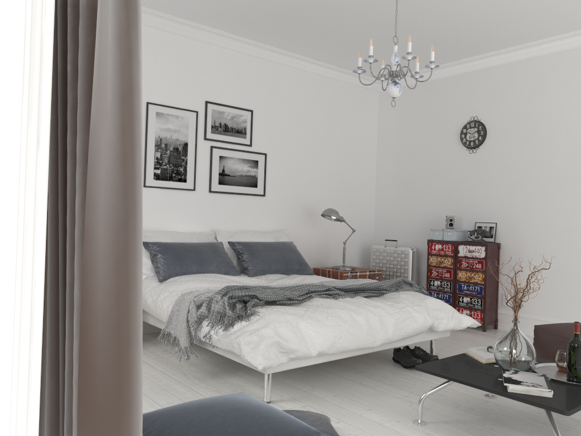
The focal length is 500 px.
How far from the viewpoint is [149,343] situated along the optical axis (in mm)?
4315

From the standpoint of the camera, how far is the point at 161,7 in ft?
15.3

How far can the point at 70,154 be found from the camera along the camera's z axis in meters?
0.86

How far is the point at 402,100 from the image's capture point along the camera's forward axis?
21.5 ft

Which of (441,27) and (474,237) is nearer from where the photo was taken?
(441,27)

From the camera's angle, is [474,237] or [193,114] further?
[474,237]

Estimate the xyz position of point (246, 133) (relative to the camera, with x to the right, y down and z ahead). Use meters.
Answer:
(-0.48, -0.93, 5.51)

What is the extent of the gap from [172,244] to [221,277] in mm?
529

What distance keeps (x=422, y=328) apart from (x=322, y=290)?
77 cm

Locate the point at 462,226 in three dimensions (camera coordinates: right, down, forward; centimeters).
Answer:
(200, 10, 584)

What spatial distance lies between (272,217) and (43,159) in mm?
5154

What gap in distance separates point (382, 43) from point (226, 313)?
11.9ft

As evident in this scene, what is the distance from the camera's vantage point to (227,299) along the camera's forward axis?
10.4 feet

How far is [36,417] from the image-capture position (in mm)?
618

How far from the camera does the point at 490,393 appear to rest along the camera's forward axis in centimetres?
327

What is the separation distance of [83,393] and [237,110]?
4953 millimetres

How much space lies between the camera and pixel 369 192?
6804mm

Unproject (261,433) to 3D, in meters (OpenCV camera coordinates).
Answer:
(-0.10, 0.71, 1.66)

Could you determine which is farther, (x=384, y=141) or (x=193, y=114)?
(x=384, y=141)

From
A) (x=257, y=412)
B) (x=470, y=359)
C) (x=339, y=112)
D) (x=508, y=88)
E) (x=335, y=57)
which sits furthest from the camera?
(x=339, y=112)

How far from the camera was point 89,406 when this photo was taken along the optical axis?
692 mm

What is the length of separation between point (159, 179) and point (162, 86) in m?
0.91

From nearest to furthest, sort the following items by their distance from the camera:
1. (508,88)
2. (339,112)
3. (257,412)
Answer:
1. (257,412)
2. (508,88)
3. (339,112)
